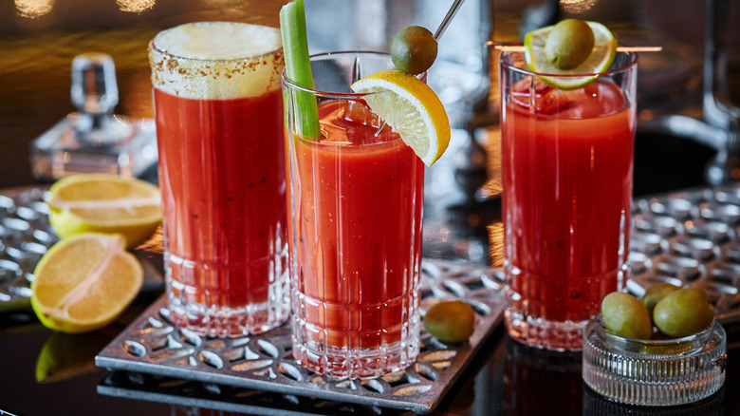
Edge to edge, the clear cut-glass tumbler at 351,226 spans 6.0 cm.
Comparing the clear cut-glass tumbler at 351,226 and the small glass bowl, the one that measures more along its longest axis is the clear cut-glass tumbler.
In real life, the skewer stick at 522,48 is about 8.6 cm long.
